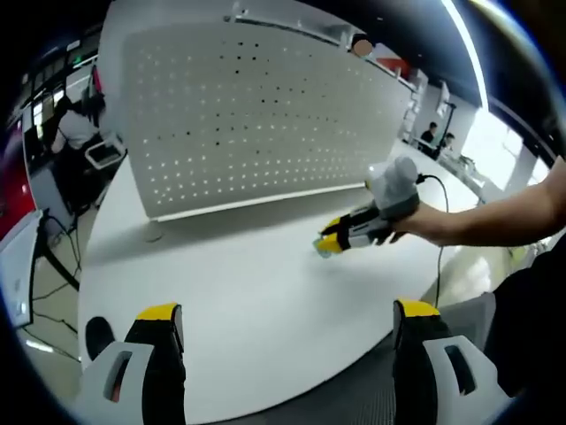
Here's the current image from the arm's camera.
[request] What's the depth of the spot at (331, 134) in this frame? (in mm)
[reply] about 399 mm
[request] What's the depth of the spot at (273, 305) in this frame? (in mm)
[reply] about 264 mm
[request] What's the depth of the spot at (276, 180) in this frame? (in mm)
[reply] about 421 mm
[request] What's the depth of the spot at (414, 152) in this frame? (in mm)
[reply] about 1369 mm
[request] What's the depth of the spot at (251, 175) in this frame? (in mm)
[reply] about 383 mm
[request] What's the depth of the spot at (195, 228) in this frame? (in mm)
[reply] about 348 mm
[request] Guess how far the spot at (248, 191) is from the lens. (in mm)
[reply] about 407 mm
